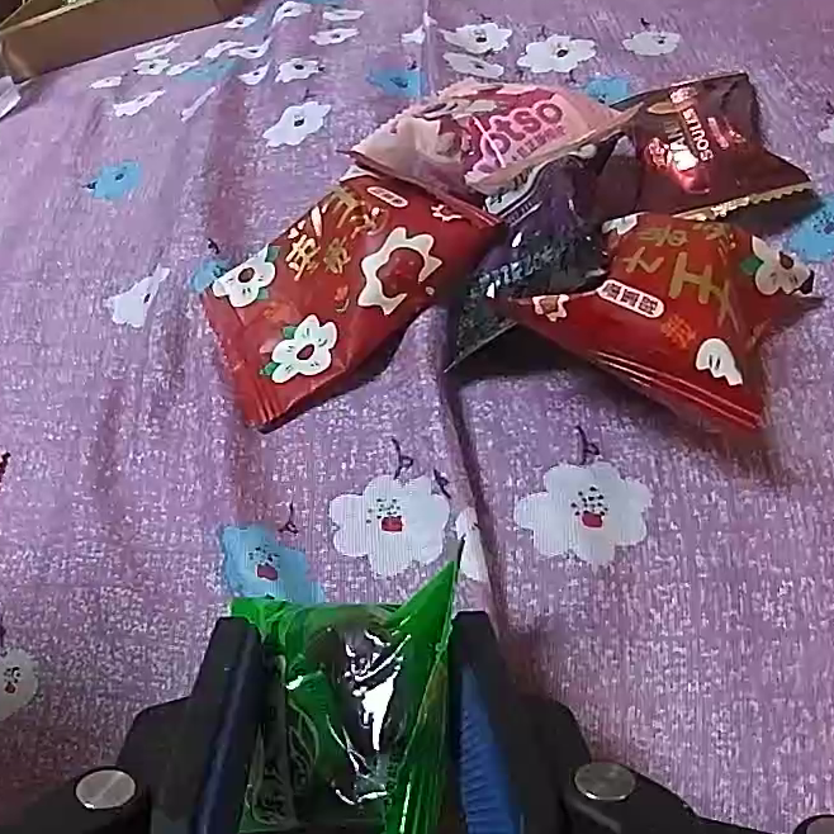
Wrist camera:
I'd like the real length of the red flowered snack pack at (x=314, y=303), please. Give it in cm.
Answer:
~6.6 cm.
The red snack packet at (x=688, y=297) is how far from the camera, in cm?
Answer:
~12.8 cm.
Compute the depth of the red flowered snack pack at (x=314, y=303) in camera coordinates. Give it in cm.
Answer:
~18.6 cm.
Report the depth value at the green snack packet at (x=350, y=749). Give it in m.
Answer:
~0.112 m.
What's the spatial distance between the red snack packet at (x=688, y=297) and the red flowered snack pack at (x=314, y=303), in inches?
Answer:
~3.5 in.
